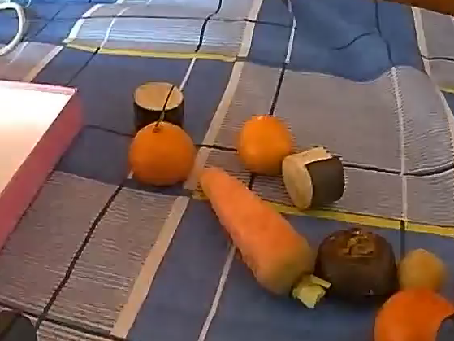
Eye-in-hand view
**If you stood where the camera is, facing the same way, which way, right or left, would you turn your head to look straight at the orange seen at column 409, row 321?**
right

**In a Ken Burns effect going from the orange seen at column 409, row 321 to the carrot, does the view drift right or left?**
left

